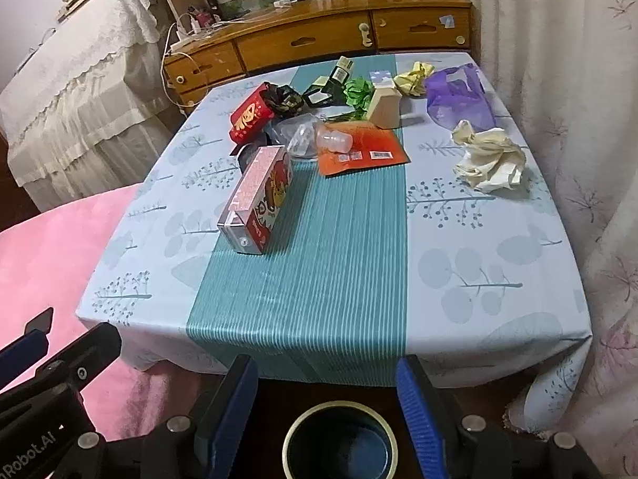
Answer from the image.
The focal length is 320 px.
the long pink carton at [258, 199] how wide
0.059 m.
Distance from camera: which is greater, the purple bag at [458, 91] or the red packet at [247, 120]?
The red packet.
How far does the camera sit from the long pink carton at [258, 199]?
0.345 m.
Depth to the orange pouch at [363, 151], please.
0.410 m.
